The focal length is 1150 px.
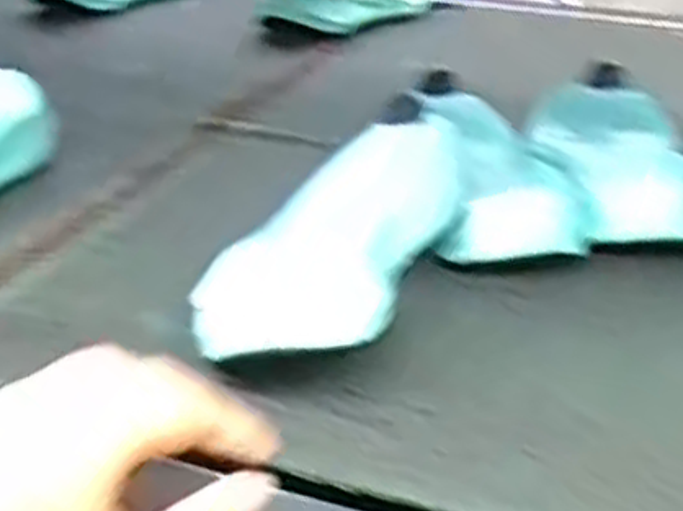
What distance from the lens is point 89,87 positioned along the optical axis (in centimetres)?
84.0

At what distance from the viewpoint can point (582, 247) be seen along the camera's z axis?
0.537m

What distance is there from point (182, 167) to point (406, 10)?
0.373 meters

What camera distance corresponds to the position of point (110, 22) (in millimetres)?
936

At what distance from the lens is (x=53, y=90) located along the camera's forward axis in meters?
0.794

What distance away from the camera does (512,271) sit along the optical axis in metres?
0.538

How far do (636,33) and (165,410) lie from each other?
2.040 ft

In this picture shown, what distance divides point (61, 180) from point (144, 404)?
1.101ft

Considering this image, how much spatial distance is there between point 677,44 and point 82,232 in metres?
0.484

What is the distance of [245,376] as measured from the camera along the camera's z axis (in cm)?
43.9

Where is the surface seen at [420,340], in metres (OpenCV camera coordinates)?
(0.033, 0.036, 0.483)

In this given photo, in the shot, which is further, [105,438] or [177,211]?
[177,211]

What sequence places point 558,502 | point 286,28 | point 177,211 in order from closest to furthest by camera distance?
point 558,502
point 177,211
point 286,28

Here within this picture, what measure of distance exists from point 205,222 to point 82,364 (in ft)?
0.944

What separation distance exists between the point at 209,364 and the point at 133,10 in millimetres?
596

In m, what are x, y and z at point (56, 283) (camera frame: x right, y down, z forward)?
(-0.131, 0.013, 0.529)

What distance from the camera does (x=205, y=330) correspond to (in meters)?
0.427

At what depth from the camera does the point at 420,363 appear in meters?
0.469

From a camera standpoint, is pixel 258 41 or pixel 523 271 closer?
pixel 523 271

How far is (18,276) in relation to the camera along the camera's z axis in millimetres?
516

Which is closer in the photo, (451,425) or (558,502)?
(558,502)

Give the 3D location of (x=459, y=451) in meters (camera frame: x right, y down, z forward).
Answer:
(0.042, 0.070, 0.412)

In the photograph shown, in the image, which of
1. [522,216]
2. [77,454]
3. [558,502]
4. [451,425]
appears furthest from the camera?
[522,216]
